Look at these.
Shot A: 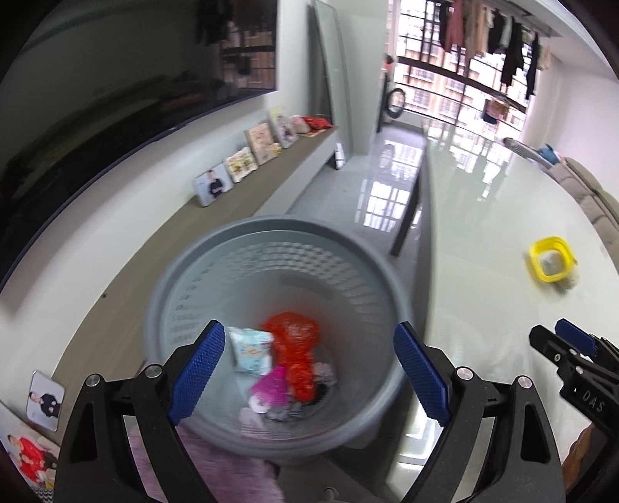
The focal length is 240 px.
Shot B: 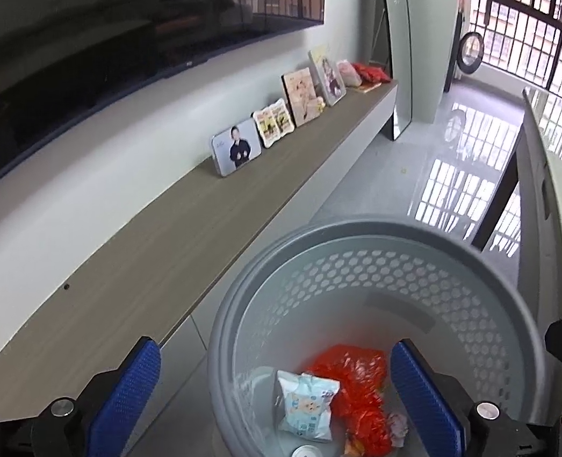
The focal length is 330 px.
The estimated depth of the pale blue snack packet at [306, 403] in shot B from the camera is 348 millimetres.
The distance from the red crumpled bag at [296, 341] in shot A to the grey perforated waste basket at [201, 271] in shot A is 188 millimetres.
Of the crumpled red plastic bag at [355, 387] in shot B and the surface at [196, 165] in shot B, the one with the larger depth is the surface at [196, 165] in shot B.
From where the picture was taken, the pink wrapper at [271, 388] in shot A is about 344 millimetres away.
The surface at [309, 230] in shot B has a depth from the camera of 282 millimetres.
